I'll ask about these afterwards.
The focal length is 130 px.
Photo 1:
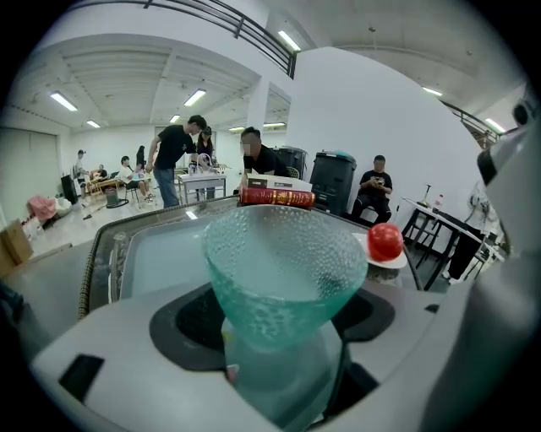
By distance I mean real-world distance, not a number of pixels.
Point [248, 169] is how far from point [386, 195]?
Approximately 7.3 feet.
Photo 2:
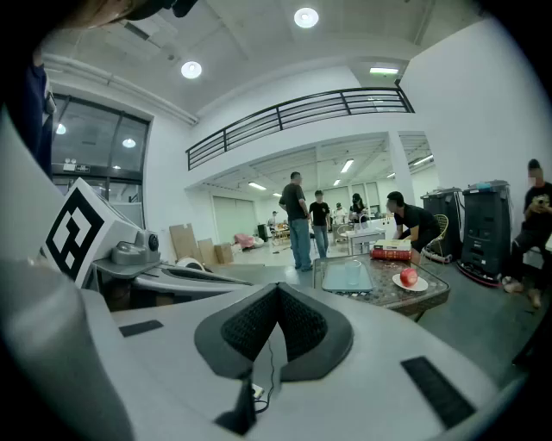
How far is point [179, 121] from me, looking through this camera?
Approximately 10.1 feet.
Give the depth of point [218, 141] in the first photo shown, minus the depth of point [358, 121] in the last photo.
10.0 feet.
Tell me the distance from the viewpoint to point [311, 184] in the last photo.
Approximately 18.3 feet.
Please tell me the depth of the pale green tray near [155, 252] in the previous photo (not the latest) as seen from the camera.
Approximately 0.6 feet.
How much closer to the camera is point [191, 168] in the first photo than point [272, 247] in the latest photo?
13.4 feet.
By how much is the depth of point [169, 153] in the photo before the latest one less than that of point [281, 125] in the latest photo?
4.2 feet.
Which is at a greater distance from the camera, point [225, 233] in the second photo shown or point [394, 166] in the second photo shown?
Point [225, 233] in the second photo shown.
